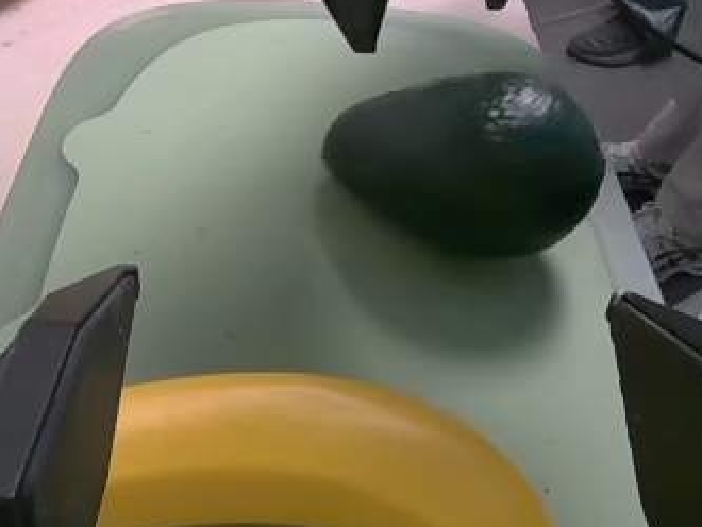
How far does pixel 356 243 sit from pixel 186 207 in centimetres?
6.3

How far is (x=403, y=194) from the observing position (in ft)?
0.92

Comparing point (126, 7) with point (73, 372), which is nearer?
point (73, 372)

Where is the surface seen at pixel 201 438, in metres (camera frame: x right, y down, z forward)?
(-0.035, 0.041, 0.196)

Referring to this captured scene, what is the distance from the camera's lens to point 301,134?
1.102 ft

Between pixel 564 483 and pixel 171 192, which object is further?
pixel 171 192

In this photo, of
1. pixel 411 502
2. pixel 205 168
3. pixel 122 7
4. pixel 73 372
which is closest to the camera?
pixel 73 372

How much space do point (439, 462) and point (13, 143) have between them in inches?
8.45

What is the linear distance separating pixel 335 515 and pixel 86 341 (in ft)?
0.38

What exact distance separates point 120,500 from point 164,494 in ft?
0.03

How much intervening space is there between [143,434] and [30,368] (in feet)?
0.34

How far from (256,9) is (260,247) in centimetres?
16.7

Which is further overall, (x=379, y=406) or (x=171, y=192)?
(x=171, y=192)

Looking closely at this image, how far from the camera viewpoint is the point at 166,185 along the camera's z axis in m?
0.31

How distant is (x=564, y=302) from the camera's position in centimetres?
28.1

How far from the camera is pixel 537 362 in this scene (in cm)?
26.2

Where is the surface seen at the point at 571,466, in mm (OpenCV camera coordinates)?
(61, 56, 236)

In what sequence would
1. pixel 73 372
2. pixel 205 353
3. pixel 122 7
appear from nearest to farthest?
pixel 73 372 < pixel 205 353 < pixel 122 7

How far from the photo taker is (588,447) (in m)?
0.24

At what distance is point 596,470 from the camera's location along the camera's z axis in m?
0.23

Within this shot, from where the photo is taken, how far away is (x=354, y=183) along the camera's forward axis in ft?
0.95

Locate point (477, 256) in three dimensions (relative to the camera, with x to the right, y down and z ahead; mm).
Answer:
(42, -2, 287)

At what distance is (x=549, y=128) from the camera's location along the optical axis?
269 millimetres
